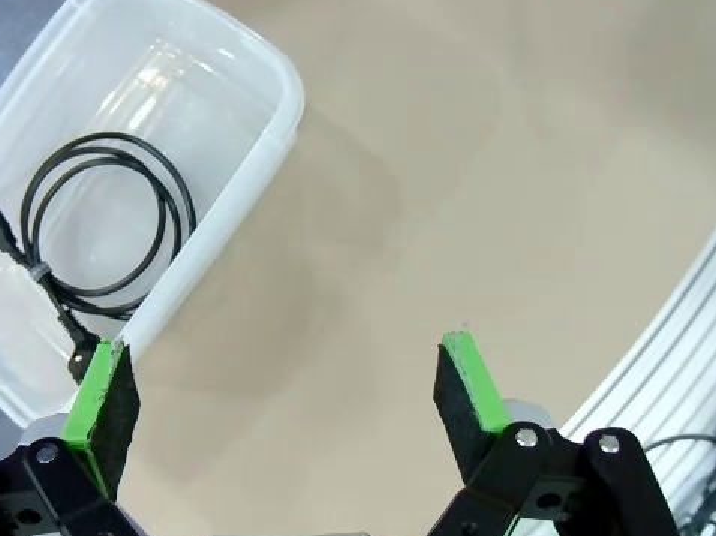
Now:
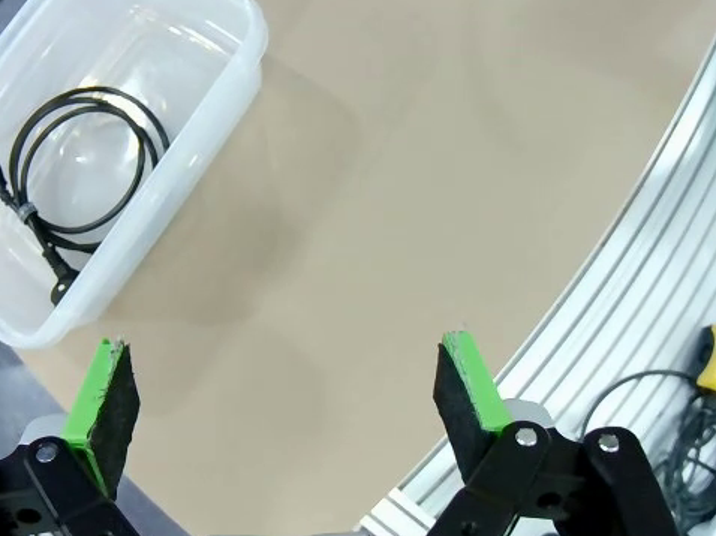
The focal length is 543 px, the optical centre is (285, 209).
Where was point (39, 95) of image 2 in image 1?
[54, 136]
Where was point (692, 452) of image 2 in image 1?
[714, 515]
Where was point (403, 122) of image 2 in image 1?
[452, 187]
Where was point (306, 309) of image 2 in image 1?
[336, 387]
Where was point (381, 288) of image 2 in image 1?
[417, 370]
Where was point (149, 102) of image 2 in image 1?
[171, 153]
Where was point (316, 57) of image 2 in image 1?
[359, 107]
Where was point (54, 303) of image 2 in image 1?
[73, 375]
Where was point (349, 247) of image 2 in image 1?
[386, 326]
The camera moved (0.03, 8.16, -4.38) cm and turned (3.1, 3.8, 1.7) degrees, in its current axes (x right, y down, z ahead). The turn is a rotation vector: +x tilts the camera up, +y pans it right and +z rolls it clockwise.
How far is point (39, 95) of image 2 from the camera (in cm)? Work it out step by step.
Same point in image 1: (54, 136)
Lens distortion: too large to triangulate
Estimated depth ≈ 50.2 cm
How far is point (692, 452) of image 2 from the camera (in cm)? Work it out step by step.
Same point in image 1: (714, 515)
Lens distortion: too large to triangulate
Estimated depth ≈ 48.9 cm
